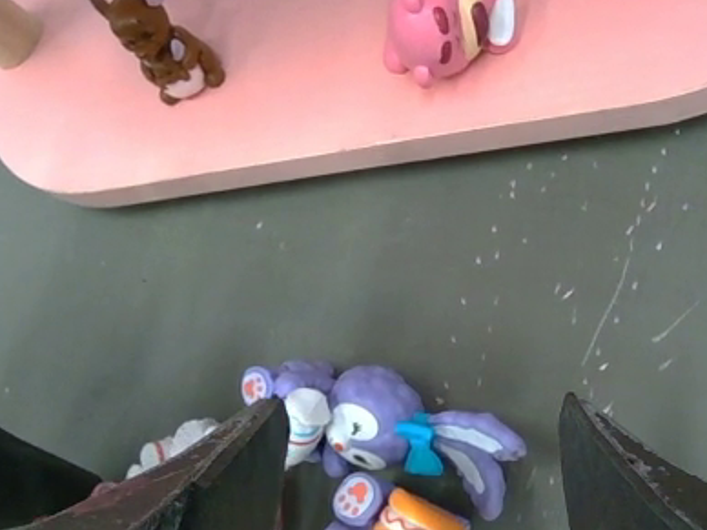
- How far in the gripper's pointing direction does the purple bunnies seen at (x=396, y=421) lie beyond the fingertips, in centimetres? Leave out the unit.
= 3.6
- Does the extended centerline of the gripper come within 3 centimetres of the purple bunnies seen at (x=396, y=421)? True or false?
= false
